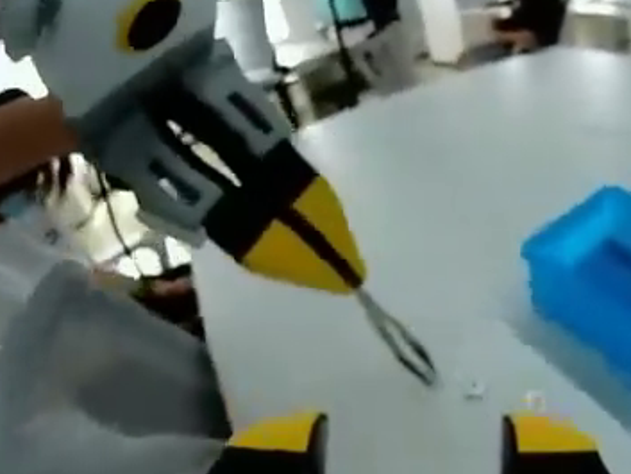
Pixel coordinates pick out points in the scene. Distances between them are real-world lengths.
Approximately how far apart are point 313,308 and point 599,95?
2.108 feet

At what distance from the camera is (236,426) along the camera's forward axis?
0.840 feet

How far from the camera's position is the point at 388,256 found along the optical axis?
35.7 centimetres

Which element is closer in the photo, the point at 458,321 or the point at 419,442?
the point at 419,442

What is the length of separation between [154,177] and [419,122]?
56.1 cm

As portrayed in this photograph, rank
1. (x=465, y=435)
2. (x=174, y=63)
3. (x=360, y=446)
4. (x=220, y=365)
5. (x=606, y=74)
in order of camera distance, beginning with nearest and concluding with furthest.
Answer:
(x=174, y=63)
(x=465, y=435)
(x=360, y=446)
(x=220, y=365)
(x=606, y=74)

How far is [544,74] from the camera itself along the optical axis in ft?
2.288

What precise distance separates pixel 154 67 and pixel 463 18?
3826mm

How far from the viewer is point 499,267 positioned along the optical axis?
0.293 m

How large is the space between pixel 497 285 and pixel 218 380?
0.806 ft

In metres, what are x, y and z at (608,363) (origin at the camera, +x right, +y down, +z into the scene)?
(0.186, 0.088, 0.184)

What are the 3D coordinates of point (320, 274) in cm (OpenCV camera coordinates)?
(0.2, 1.6, 15.8)

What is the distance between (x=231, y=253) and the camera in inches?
5.90

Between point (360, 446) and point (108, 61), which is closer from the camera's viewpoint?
point (108, 61)

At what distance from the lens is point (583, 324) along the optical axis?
0.648 ft

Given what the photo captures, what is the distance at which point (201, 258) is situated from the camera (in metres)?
0.474

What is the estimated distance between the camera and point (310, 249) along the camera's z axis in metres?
0.157

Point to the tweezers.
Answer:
[397,337]
